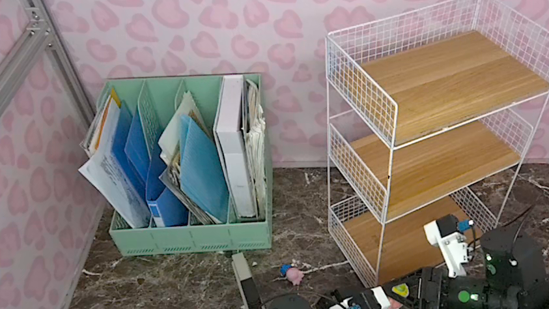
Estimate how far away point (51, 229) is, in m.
1.015
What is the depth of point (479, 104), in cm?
74.0
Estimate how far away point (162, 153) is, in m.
0.926
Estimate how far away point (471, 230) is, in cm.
69.4
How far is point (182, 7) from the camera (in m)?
0.962
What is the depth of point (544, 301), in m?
0.600
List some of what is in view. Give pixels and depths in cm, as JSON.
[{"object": "beige black stapler", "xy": [245, 279], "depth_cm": 97.6}, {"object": "papers and folders", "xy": [196, 173], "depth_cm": 95.7}, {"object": "mint green file organizer", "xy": [204, 236], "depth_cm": 103.1}]
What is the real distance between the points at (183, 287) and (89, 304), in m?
0.190
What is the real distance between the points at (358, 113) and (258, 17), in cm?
38.5
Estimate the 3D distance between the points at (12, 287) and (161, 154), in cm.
36.4
